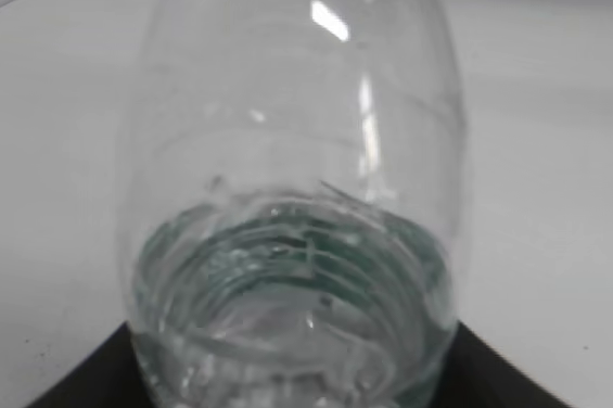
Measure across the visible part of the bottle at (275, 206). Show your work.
True size ≈ 17.1 cm
Opposite edges: (119, 206), (462, 206)
Size in pixels = 462 - 119 = 343 px
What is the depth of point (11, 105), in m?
0.36
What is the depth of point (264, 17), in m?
0.46
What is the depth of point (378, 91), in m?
0.36
